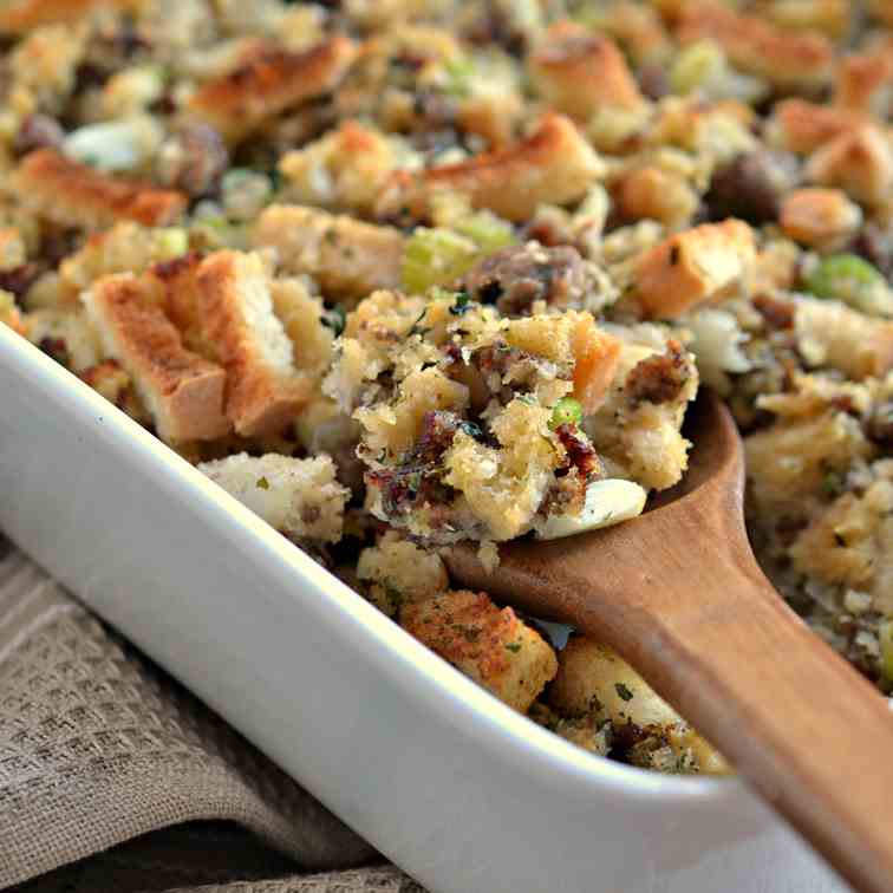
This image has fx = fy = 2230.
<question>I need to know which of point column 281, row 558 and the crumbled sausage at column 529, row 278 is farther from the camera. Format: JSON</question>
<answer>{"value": "crumbled sausage at column 529, row 278"}</answer>
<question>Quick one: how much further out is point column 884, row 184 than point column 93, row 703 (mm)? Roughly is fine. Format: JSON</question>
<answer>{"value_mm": 67}</answer>
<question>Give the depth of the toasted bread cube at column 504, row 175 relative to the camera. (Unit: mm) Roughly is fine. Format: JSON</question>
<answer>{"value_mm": 376}</answer>
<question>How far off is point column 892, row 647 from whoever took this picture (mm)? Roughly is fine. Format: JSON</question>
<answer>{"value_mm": 333}</answer>
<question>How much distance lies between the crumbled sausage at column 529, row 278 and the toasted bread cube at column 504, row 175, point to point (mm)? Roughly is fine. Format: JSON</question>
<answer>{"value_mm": 40}</answer>
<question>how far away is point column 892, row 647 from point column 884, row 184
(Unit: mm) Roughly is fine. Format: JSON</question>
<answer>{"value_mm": 105}</answer>
